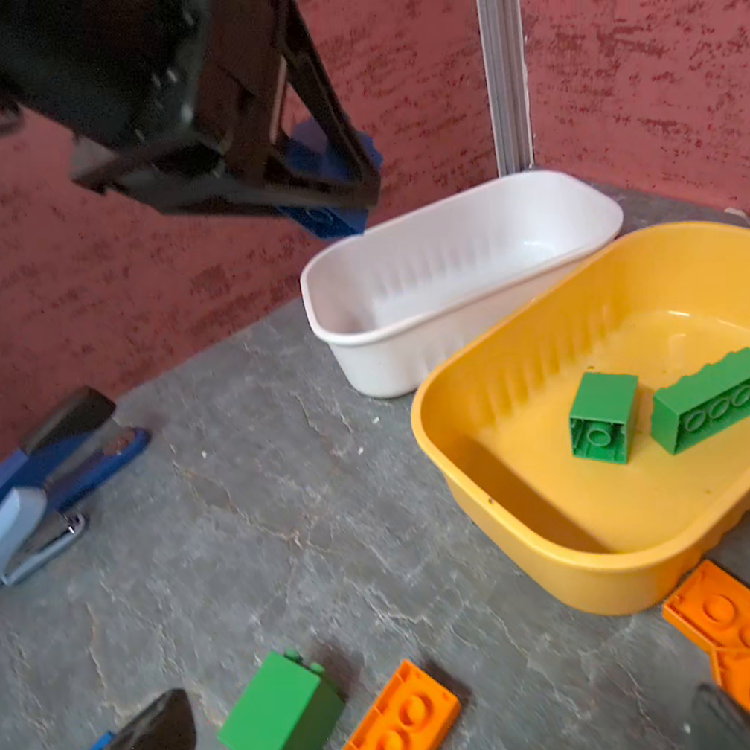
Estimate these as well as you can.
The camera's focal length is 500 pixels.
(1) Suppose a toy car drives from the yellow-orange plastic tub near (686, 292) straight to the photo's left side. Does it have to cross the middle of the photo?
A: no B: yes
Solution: B
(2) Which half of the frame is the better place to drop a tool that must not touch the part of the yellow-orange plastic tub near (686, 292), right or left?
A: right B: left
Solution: B
